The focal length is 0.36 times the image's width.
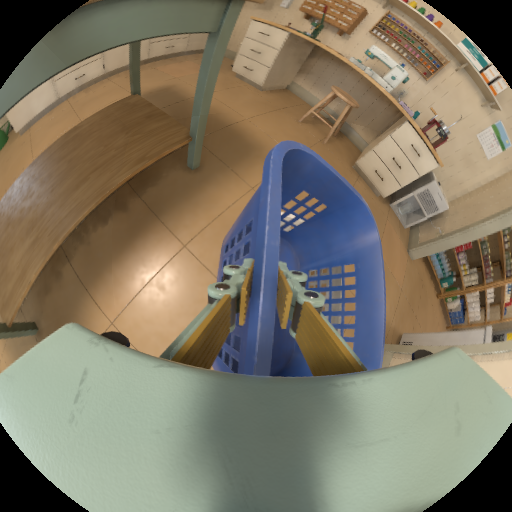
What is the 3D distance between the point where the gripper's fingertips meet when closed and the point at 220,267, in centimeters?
21.8

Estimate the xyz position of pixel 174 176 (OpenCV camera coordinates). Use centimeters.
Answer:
(-41.8, -40.8, 82.0)

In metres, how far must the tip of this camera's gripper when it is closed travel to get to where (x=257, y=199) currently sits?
0.134

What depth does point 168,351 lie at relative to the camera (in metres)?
0.067

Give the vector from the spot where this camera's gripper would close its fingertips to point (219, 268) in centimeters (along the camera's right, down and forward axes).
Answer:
(-9.0, 0.2, 20.7)

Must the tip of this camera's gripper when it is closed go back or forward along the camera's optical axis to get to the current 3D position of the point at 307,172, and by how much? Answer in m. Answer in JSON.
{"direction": "forward", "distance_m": 0.123}

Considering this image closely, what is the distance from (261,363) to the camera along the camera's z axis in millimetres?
146

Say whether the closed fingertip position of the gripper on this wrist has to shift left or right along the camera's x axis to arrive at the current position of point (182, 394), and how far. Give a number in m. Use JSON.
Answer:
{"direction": "left", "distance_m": 0.020}

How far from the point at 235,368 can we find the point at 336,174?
488mm

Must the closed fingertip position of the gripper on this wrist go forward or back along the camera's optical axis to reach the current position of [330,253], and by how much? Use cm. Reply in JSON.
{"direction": "forward", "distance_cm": 30.2}

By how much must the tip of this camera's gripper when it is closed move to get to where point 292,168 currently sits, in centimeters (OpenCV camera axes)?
(5.9, -18.7, 11.1)

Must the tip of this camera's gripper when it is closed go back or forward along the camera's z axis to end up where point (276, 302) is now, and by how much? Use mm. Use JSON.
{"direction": "back", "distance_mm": 26}

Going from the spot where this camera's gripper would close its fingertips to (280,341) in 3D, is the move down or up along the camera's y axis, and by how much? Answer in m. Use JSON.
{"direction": "down", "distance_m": 0.214}

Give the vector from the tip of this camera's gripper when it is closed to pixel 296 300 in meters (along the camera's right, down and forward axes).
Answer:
(0.020, 0.006, -0.072)

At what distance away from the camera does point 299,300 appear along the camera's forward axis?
0.120 m

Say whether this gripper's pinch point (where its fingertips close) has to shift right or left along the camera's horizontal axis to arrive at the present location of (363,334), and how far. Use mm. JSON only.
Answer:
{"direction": "right", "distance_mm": 252}

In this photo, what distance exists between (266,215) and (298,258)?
0.410 meters

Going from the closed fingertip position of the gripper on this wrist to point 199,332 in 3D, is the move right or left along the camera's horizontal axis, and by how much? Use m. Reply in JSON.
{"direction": "left", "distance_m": 0.033}

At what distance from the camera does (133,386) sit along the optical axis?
0.020 m

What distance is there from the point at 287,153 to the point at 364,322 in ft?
1.330
